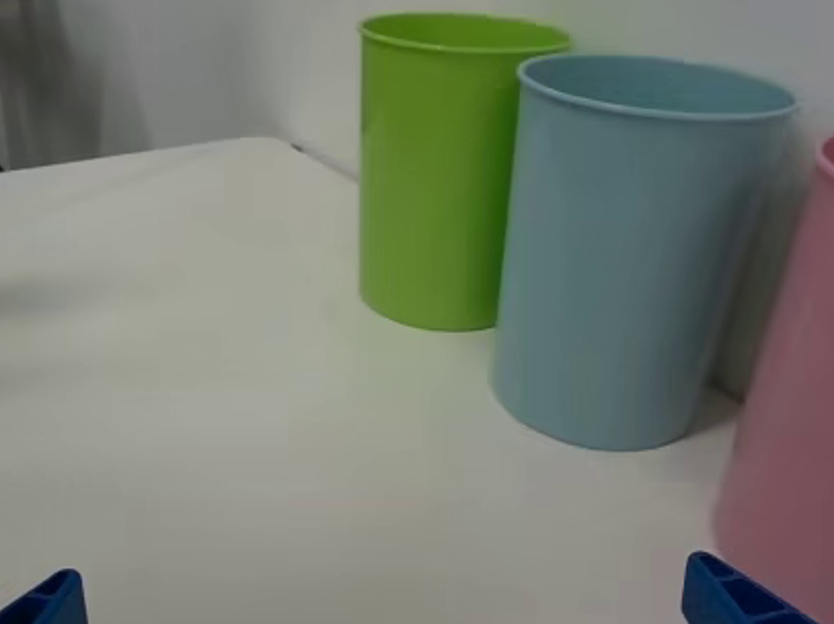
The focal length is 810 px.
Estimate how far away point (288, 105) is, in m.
1.05
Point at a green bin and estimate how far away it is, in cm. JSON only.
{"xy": [438, 115], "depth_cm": 56.7}
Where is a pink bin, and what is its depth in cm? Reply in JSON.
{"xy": [800, 495], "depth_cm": 38.7}
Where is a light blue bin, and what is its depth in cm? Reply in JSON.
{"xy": [629, 220], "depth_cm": 44.8}
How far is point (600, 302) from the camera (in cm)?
48.0
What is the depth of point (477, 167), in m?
0.58
